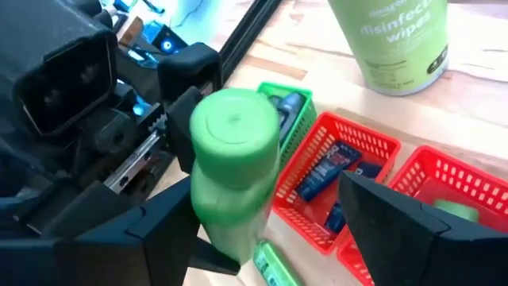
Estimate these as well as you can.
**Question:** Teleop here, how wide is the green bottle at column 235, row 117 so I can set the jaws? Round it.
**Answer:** 3 centimetres

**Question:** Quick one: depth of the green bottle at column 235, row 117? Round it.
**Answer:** 7 centimetres

